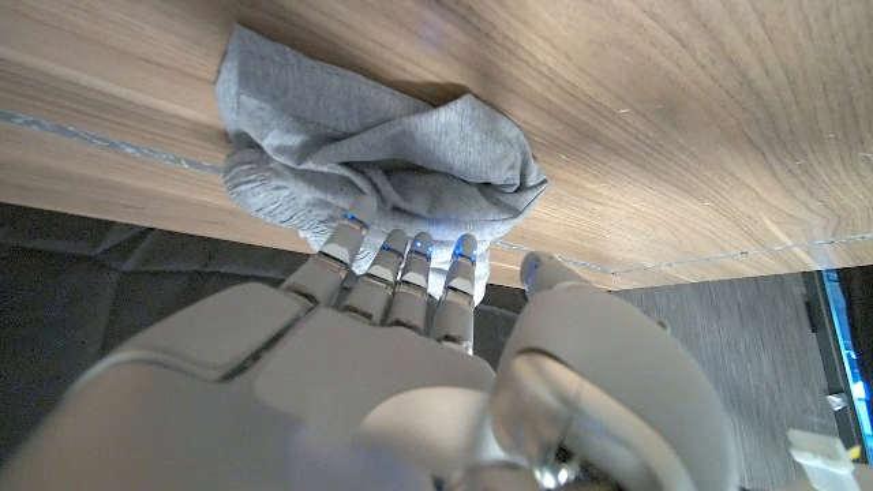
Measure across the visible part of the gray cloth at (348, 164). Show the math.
Real size ≈ 19.5 cm
Edge pixels: (226, 128), (523, 216)
Size in the image = √((523 − 226)² + (216 − 128)²) = 310 px
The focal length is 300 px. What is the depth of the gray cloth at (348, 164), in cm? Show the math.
Distance = focal length × real size / size in the image = 300 × 19.5 / 310 = 18.9 cm
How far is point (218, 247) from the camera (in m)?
0.498
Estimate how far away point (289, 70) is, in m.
0.157
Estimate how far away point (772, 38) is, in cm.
14.0
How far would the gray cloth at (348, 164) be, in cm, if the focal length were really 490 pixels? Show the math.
Distance = focal length × real size / size in the image = 490 × 19.5 / 310 = 30.8 cm
